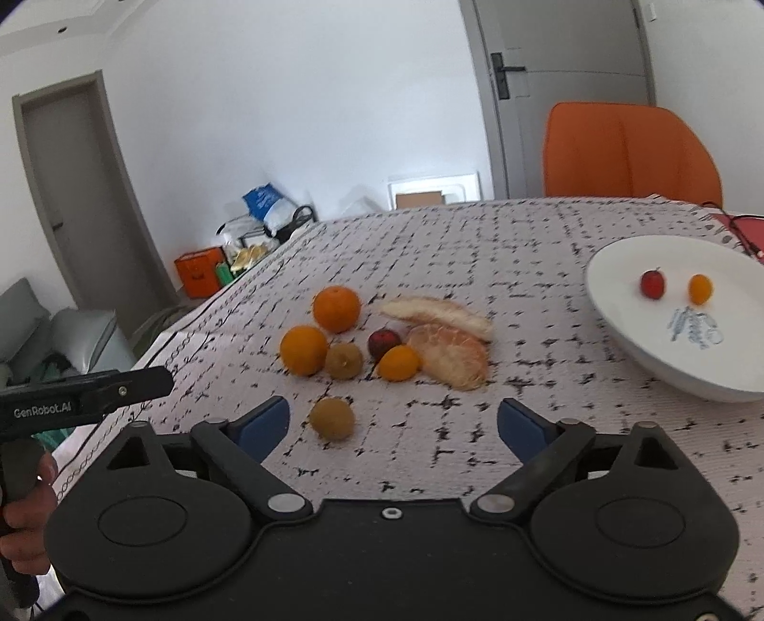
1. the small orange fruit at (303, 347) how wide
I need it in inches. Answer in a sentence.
The small orange fruit at (303, 347) is roughly 1.4 in across.
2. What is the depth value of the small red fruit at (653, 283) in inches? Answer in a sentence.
Looking through the camera, the small red fruit at (653, 283) is about 9.1 in away.
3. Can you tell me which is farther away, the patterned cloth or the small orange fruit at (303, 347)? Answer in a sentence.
Comparing the small orange fruit at (303, 347) and the patterned cloth, the more distant object is the patterned cloth.
